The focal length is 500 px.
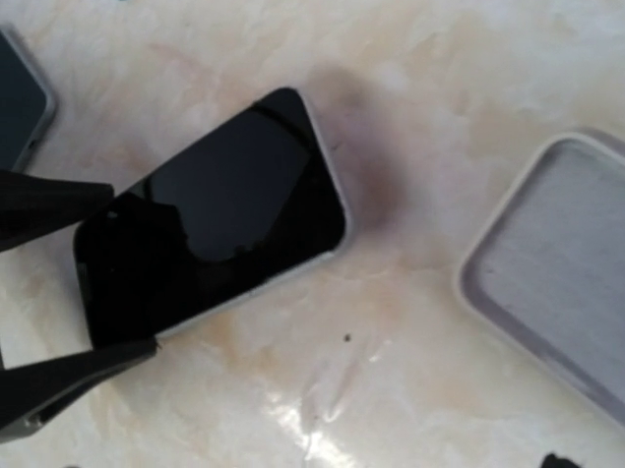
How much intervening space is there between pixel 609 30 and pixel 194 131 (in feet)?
0.641

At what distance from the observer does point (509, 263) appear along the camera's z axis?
176mm

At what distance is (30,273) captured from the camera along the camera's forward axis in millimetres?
300

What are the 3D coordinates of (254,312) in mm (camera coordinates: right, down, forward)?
(-26, 35, 220)

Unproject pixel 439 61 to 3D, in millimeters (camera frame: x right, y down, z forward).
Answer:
(53, -71, 198)

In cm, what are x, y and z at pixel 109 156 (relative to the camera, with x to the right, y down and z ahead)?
(-11.8, -4.5, 27.9)

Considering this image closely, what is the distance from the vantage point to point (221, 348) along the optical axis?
225mm

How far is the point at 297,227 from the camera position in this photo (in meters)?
0.177

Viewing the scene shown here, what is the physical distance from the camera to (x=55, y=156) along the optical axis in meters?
0.304

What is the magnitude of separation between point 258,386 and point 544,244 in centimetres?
13.2

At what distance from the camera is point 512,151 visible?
7.11 inches

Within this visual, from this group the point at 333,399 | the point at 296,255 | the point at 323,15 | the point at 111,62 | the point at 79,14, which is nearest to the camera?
the point at 296,255

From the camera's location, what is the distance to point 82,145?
29.3cm

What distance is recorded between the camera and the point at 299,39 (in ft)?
0.757

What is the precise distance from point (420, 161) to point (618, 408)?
117 mm

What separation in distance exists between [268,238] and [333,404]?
74mm

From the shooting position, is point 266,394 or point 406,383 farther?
point 266,394

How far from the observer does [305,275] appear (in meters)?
0.212

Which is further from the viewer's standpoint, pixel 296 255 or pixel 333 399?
pixel 333 399

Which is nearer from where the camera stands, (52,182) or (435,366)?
(435,366)

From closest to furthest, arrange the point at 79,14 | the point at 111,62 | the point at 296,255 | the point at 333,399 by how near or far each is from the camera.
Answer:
1. the point at 296,255
2. the point at 333,399
3. the point at 111,62
4. the point at 79,14

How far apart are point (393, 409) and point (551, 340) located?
65 millimetres

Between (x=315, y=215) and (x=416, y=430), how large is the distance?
90 millimetres
